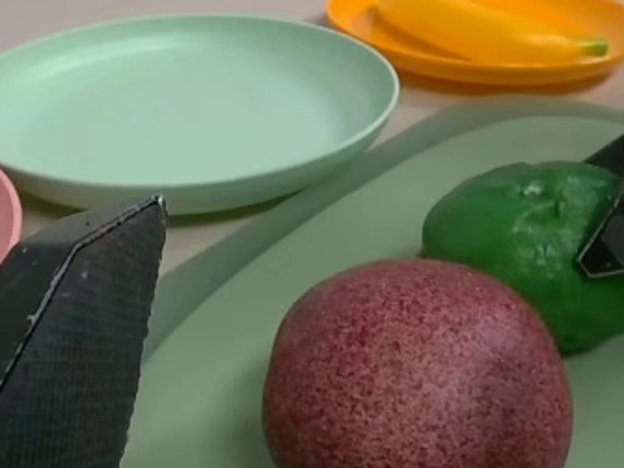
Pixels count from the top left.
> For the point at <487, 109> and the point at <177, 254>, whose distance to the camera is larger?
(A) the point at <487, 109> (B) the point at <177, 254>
(A) the point at <487, 109>
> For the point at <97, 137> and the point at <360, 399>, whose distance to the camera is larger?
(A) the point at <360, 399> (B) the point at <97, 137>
(B) the point at <97, 137>
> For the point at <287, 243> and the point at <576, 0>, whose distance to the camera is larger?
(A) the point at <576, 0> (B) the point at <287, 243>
(A) the point at <576, 0>
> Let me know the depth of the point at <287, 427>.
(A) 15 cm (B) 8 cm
(A) 15 cm
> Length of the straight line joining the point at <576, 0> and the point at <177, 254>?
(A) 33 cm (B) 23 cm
(A) 33 cm
